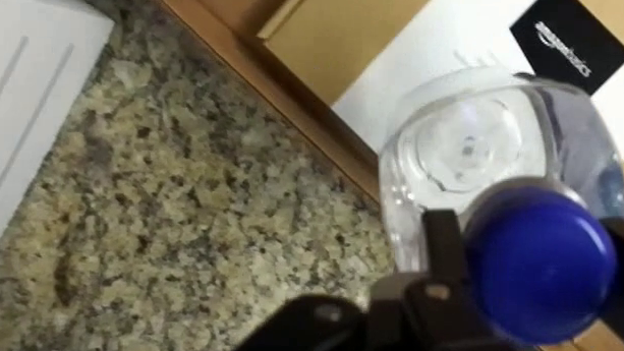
(1) Let me know whether the speckled granite bench seen at (151, 212) is farther from the camera than 100 cm. Return a boolean.
Solution: False
(2) What's the extra depth of the spot at pixel (351, 117) beyond the spot at pixel (603, 241)? No need to be exact.
Solution: 24 cm
(3) Is the camera more than 25 cm away from the spot at pixel (185, 206)? Return a boolean.
Solution: True
(4) Which lies at a shorter distance from the camera: the spot at pixel (546, 57) or the spot at pixel (50, 287)?
Solution: The spot at pixel (546, 57)
(5) How far is the spot at pixel (546, 57) away from the speckled granite bench seen at (151, 212)? No need to be exact.
Solution: 24 cm
(6) Report the depth value at the spot at pixel (43, 222). No need to be exact.
Solution: 46 cm
(7) depth from camera for the spot at pixel (46, 106)
No need to be exact.
Solution: 42 cm
